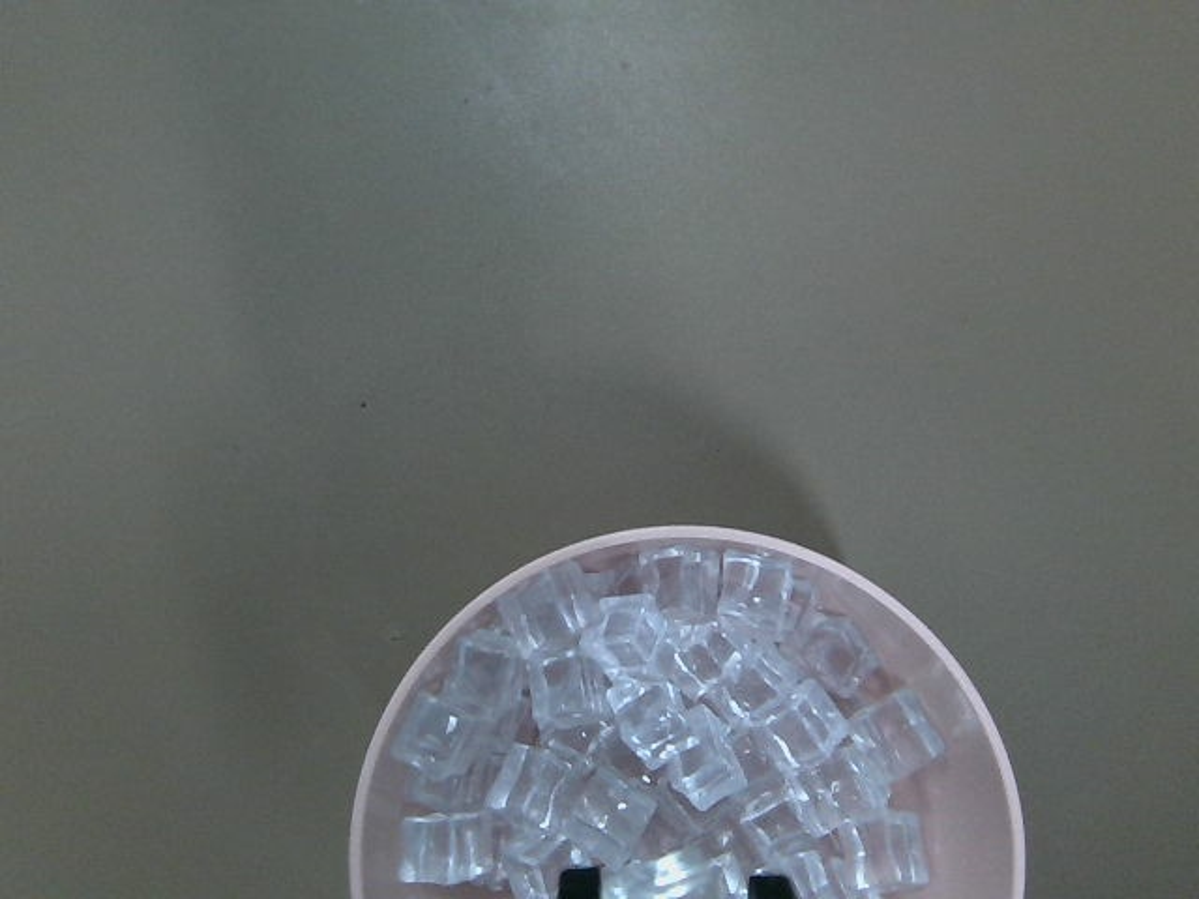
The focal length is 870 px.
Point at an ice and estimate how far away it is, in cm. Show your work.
Pixel: (443, 847)
Edges: (401, 848), (493, 848)
Size in pixels = 493 − 401 = 92 px
Actual size ≈ 3.1 cm
Distance from the camera = focal length × actual size / size in pixels = 870 × 3.1 / 92 = 29.3 cm
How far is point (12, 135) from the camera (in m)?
0.35
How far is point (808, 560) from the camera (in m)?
0.26
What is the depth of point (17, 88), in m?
0.35
